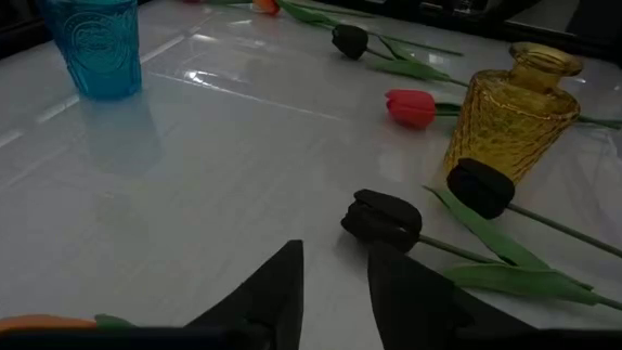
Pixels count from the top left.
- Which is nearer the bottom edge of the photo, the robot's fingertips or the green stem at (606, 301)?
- The green stem at (606, 301)
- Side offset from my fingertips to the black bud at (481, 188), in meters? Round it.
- Right 0.11m
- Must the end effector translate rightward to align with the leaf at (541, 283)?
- Yep
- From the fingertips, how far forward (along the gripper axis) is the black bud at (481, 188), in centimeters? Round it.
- 12cm
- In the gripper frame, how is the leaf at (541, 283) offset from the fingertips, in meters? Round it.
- Right 0.12m / down 0.06m / forward 0.08m
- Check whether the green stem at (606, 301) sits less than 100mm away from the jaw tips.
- Nope
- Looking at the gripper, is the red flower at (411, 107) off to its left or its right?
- Right
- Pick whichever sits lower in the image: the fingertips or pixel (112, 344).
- Pixel (112, 344)
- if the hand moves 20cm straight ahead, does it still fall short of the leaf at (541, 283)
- Nope
